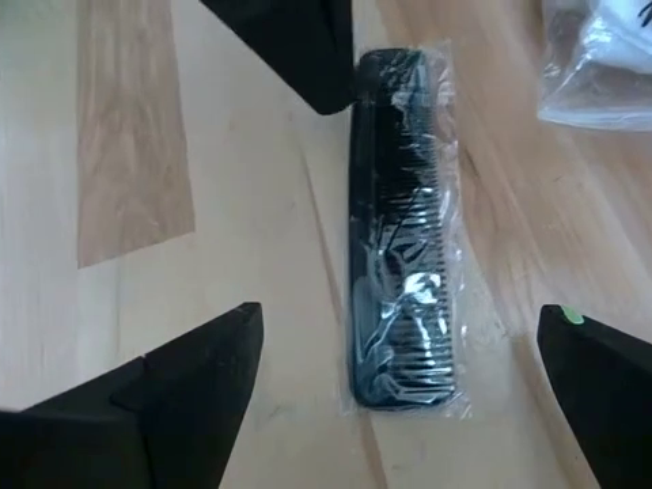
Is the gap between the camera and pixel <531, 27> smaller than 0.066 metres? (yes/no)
No
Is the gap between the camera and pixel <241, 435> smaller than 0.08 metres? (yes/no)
No
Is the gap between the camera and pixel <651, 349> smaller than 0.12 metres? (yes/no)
Yes
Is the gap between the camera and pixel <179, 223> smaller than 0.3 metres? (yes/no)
Yes
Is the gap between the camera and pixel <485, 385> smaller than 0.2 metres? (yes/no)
Yes
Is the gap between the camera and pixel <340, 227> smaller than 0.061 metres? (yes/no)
No
